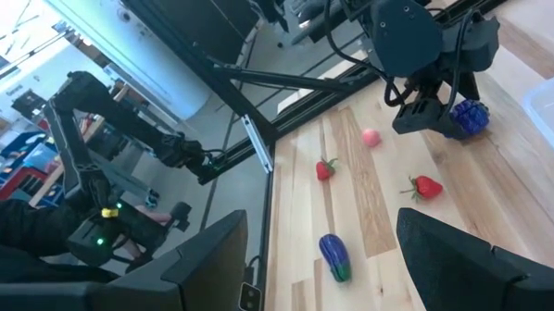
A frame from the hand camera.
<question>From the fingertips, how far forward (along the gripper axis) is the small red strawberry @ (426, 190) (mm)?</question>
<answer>Along where the gripper points, the separation between its tips and the small red strawberry @ (426, 190) is 267 mm.</answer>
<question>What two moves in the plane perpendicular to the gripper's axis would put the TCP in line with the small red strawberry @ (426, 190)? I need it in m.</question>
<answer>To line the gripper up with the small red strawberry @ (426, 190) in its own frame, it should move 0.164 m right and 0.112 m down.</answer>
